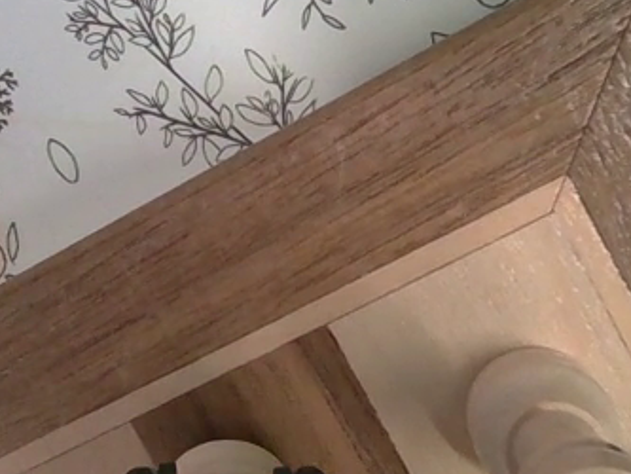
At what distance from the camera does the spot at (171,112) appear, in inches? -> About 5.0 inches.
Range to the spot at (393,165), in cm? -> Maybe 10.1 centimetres.
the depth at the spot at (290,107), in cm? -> Approximately 12.5 centimetres.
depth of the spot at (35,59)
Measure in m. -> It's 0.127 metres away.
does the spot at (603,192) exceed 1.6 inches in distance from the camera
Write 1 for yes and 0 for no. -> 1
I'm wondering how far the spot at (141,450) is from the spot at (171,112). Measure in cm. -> Straight line: 5.1 centimetres.
